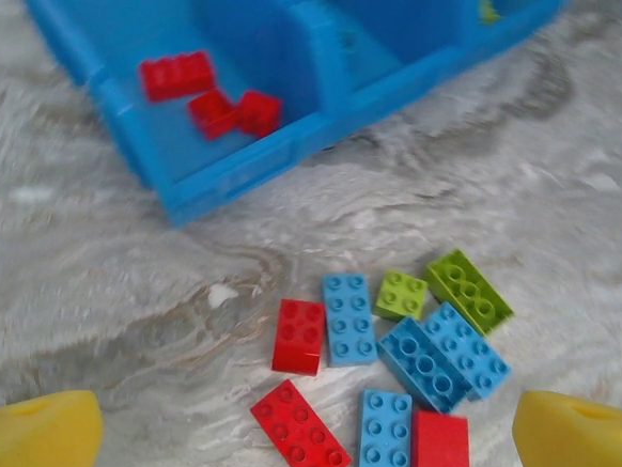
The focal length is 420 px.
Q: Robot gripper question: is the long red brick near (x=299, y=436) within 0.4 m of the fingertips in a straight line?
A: yes
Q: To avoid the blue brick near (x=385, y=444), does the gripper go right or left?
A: left
